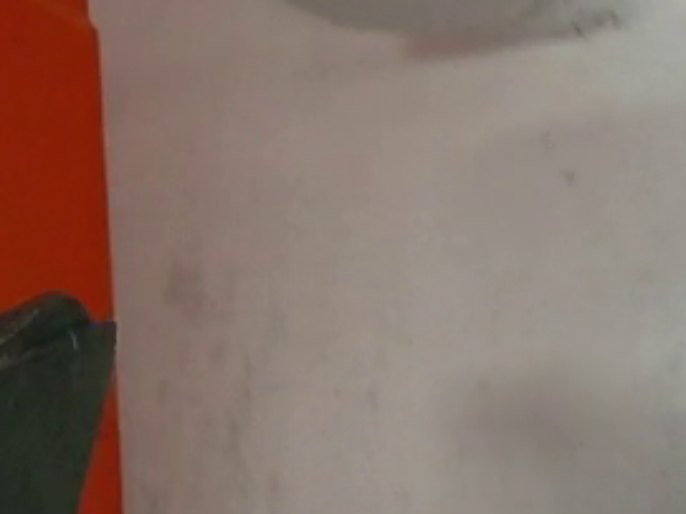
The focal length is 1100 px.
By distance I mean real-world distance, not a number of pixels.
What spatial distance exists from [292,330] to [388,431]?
0.036 metres

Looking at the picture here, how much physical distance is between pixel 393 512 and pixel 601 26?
0.110 m

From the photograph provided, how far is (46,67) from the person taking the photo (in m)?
0.299

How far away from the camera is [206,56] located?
291mm

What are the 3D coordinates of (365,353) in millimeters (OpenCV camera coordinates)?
(6, 21, 246)

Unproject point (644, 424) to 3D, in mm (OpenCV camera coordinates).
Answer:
(56, 31, 204)

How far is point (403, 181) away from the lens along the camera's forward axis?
9.70 inches

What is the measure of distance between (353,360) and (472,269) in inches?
1.40

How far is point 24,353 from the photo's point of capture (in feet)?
0.406

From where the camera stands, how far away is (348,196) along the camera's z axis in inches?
10.05

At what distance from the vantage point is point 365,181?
25.3cm

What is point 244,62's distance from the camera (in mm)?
283

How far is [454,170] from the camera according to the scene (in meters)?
0.238

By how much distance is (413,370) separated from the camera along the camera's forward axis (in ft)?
0.776

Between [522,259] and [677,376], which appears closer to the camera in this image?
[677,376]

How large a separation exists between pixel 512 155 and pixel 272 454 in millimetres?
88

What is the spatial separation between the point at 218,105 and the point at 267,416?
0.268 ft

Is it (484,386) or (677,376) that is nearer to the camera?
(677,376)

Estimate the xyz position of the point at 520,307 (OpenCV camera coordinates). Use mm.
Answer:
(36, 10, 223)

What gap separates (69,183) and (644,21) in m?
0.156
